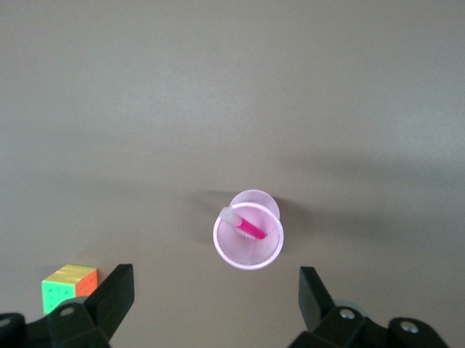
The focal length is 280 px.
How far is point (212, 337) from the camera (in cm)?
50.0
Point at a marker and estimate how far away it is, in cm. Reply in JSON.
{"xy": [247, 226], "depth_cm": 39.6}
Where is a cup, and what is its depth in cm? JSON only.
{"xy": [248, 249], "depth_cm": 41.6}
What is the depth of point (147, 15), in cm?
42.9
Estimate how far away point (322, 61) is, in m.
0.40
